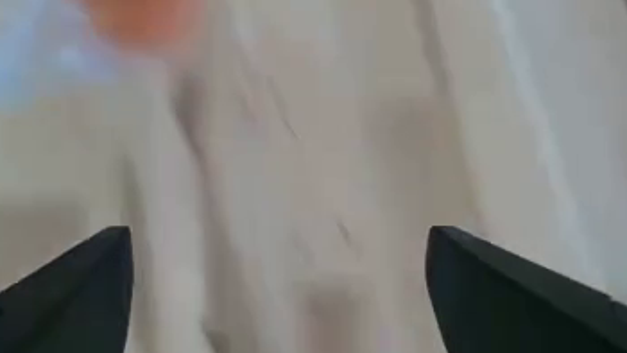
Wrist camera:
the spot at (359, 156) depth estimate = 280mm
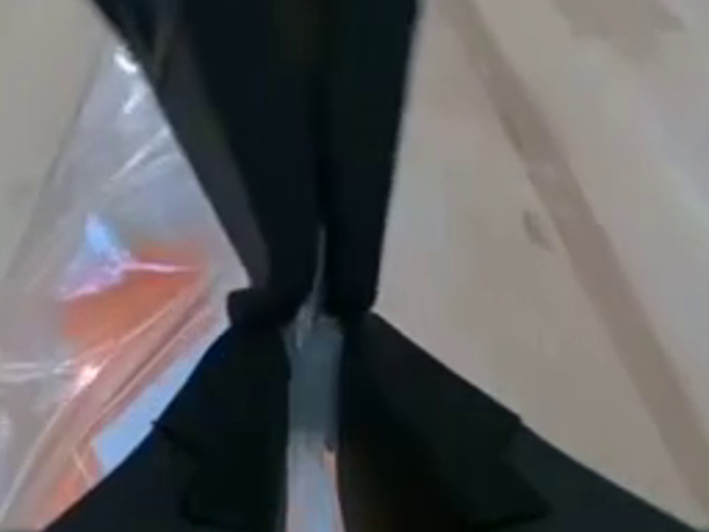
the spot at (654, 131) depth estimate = 324mm
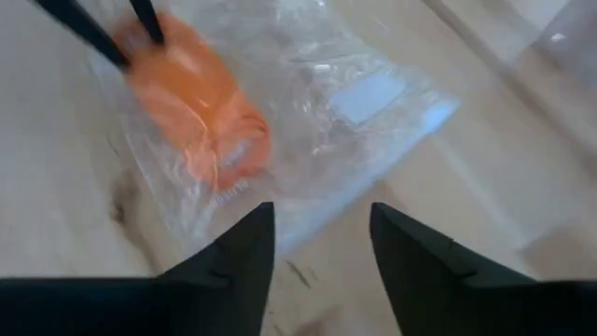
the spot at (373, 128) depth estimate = 183mm
